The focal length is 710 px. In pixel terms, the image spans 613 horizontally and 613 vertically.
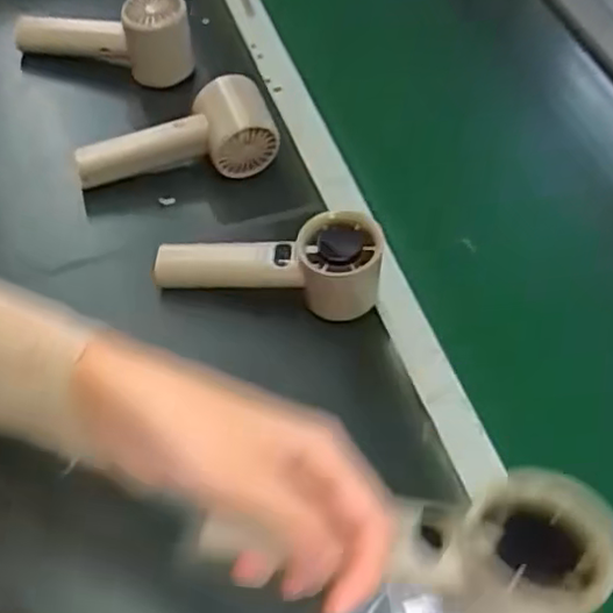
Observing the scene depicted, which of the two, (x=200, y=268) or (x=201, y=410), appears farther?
(x=200, y=268)

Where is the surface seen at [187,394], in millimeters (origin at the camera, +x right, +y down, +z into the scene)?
(-48, 36, 278)

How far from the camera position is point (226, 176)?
592mm

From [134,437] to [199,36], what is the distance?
0.551 meters

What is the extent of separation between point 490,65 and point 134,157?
670mm

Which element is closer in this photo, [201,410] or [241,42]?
[201,410]

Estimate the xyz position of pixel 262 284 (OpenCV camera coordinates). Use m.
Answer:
(-0.034, -0.014, 0.512)

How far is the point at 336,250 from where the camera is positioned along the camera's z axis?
503 mm

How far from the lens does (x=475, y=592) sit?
0.279 metres

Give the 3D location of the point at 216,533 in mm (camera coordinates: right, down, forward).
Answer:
(-36, 92, 274)

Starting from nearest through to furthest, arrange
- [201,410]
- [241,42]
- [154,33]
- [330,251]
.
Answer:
[201,410] → [330,251] → [154,33] → [241,42]

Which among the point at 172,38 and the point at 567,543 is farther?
the point at 172,38

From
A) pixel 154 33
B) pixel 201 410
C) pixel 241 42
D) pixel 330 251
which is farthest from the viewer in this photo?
pixel 241 42

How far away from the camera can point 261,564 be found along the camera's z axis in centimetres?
28.2

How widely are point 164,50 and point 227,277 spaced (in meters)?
0.239

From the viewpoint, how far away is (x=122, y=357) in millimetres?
294

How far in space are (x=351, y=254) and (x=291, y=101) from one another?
0.236 m

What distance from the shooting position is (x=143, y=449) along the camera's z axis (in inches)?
10.83

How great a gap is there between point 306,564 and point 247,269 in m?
0.267

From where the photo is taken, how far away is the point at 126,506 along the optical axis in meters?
0.456

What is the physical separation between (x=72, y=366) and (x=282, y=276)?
0.231 metres

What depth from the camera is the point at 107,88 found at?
657 mm

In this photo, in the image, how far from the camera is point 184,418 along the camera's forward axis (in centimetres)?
27.2
